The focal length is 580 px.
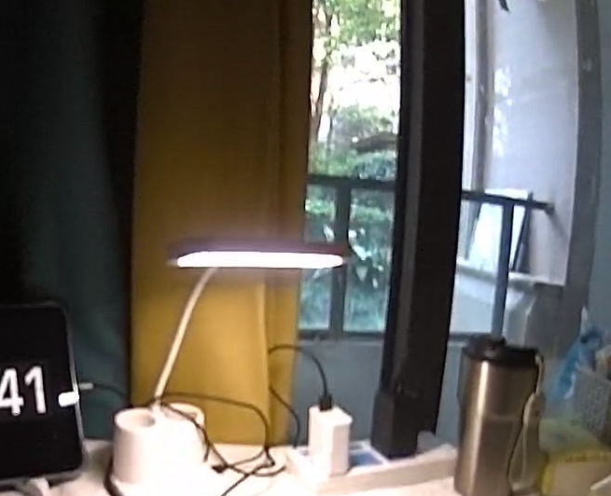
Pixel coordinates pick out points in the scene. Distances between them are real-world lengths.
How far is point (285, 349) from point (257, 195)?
0.535 ft

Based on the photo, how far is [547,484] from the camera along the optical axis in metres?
0.53

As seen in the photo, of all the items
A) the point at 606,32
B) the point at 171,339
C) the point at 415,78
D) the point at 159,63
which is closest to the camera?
the point at 159,63

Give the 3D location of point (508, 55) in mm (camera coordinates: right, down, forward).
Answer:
(1053, -1033, 2733)

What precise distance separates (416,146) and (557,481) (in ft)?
1.45

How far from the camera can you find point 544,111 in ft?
8.16

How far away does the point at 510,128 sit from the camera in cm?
275.5

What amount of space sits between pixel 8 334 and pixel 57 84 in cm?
25.4

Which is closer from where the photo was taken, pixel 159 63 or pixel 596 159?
pixel 159 63

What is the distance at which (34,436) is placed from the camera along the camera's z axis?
484 mm

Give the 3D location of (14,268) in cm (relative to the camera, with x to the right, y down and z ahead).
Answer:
(-29.8, 1.1, 53.6)

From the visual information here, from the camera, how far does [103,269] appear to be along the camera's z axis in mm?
558

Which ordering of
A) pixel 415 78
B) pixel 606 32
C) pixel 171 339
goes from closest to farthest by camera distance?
pixel 171 339 < pixel 415 78 < pixel 606 32

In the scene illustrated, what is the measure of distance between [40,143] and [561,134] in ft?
7.78

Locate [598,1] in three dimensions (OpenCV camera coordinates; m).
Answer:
(1.378, -1.226, 2.273)

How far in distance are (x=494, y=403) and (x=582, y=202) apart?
2.09 meters

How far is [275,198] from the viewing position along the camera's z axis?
561mm

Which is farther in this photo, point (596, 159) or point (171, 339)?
point (596, 159)

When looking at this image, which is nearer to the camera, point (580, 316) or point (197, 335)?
point (197, 335)

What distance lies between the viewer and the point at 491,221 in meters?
2.49

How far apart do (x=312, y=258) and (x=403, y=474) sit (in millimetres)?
271

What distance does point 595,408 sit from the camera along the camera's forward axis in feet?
2.02

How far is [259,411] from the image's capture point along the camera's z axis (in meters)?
0.58
